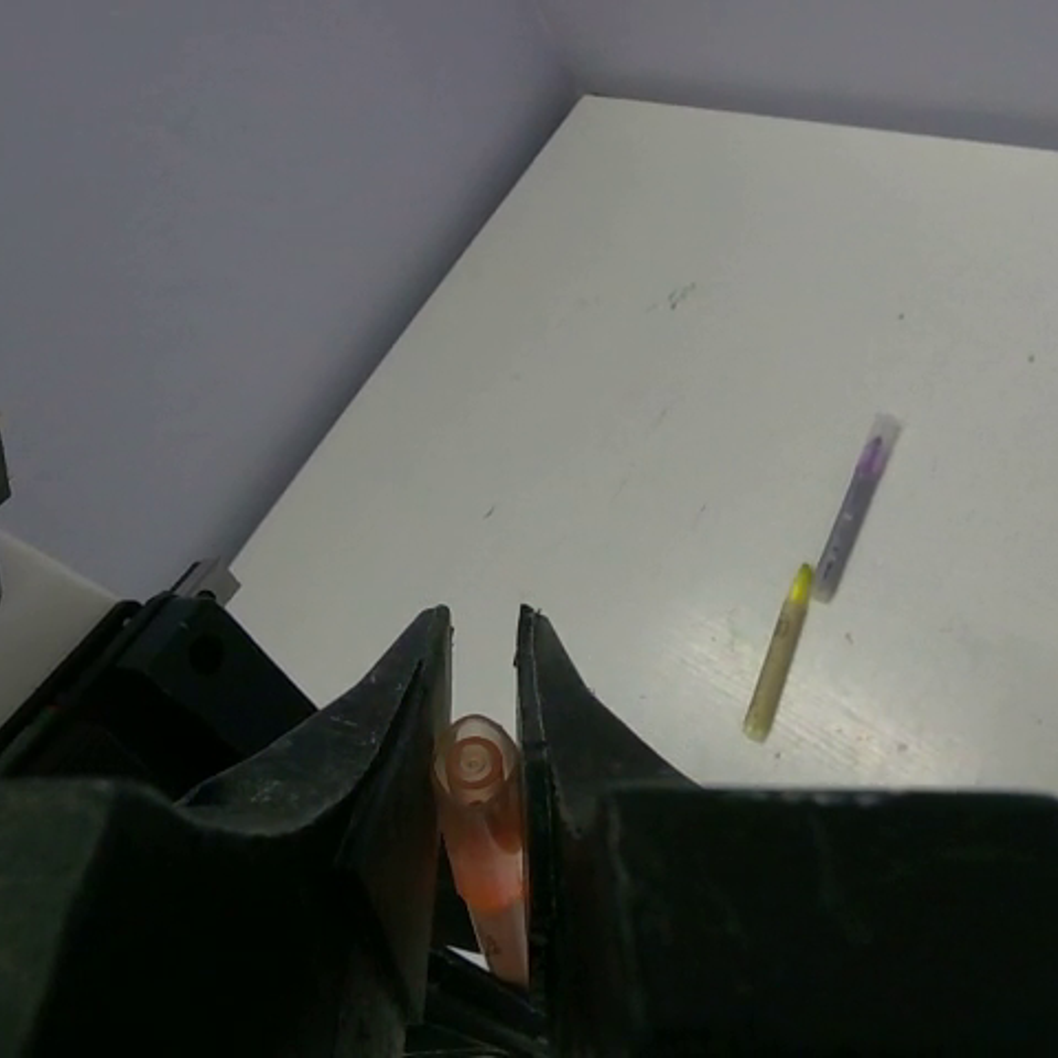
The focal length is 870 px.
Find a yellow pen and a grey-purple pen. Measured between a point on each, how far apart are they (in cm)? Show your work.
Yellow pen: at (759, 717), depth ≈ 48.0 cm
Grey-purple pen: at (878, 450), depth ≈ 51.7 cm
Offset in the image plane ≈ 17.2 cm
Depth offset = 51.7 − 48.0 = 3.7 cm
Total distance = √(offset in the image plane² + depth offset²) = √(17.2² + 3.7²) = 17.6 cm
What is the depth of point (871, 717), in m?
0.456
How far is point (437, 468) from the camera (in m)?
0.702
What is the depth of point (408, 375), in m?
0.771
